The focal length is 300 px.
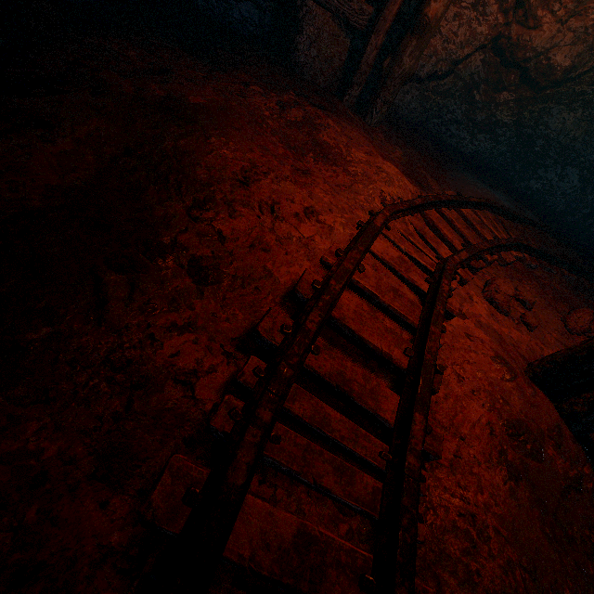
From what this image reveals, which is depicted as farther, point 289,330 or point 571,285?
point 571,285

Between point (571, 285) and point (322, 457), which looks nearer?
point (322, 457)

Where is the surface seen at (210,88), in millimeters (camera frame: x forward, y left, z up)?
(2730, 798, 1916)

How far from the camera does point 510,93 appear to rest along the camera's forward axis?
4707 millimetres

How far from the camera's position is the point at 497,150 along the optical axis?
18.3ft

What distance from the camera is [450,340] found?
2.28 metres

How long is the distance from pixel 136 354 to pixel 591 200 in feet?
25.5

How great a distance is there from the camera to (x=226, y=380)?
1465 millimetres

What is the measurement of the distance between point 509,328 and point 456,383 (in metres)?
1.18

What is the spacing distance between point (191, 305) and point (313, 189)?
4.56ft

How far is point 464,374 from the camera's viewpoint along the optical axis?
209 centimetres

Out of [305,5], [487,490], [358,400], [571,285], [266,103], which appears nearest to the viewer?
[358,400]

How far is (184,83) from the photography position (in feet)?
8.71

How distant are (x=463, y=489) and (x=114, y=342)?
6.33ft

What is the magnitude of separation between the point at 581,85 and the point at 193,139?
6063 mm

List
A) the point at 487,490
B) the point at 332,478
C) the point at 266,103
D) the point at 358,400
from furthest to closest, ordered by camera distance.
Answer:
the point at 266,103 → the point at 487,490 → the point at 358,400 → the point at 332,478

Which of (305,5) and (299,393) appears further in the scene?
(305,5)

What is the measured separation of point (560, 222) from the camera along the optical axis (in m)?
5.53

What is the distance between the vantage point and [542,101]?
4770mm

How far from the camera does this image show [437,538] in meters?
1.36

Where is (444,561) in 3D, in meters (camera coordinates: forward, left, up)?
(1.31, -0.65, -1.17)

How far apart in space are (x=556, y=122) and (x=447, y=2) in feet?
10.7

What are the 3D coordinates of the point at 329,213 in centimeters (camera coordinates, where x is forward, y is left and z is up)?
(235, -25, 67)
